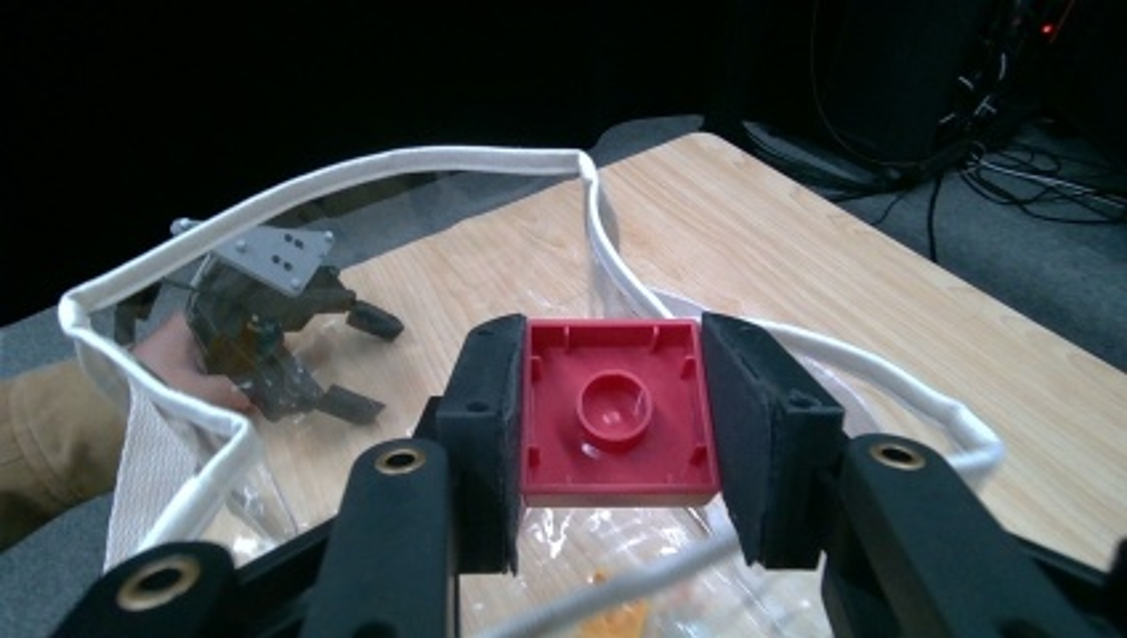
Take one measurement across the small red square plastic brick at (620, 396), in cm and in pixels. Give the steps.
Actual size ≈ 3.4 cm
Edges: (620, 320), (620, 503)
Size in the image = 503 - 320 = 183 px
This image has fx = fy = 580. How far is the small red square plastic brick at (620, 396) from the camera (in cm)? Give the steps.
Distance from the camera = focal length * actual size / size in the image = 580 * 3.4 / 183 = 10.8 cm
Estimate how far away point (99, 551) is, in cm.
104.1
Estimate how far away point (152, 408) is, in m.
0.21
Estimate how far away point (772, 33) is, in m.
1.47
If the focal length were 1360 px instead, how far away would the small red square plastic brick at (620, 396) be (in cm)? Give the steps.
Distance from the camera = focal length * actual size / size in the image = 1360 * 3.4 / 183 = 25.3 cm
